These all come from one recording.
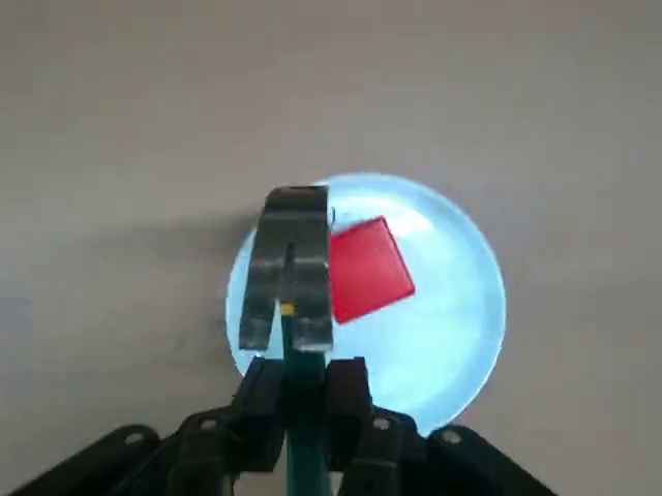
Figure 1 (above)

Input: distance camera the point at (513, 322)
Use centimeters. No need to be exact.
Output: 28 cm.
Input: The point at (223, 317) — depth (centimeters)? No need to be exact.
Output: 28 cm.
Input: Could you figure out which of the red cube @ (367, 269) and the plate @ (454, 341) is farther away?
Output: The plate.
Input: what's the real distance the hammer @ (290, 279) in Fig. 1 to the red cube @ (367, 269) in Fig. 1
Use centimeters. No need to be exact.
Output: 12 cm.
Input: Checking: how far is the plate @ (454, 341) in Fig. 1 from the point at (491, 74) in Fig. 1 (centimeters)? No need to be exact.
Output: 18 cm.
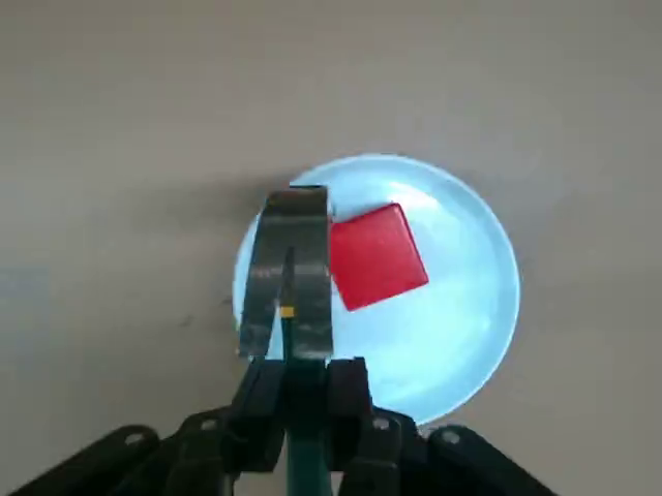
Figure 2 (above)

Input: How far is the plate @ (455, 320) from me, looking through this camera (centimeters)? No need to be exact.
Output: 27 cm.
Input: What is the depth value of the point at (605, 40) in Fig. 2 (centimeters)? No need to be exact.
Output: 25 cm.
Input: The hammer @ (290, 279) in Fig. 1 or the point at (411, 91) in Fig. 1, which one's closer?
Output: The hammer @ (290, 279) in Fig. 1.
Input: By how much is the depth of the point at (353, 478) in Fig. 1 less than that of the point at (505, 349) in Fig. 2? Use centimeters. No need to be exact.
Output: 19 cm.
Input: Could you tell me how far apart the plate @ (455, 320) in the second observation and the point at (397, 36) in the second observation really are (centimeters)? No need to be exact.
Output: 19 cm.
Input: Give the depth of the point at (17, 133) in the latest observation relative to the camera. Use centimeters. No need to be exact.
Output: 27 cm.
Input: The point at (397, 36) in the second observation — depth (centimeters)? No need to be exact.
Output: 25 cm.
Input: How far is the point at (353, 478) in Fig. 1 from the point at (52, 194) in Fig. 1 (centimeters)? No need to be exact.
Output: 29 cm.
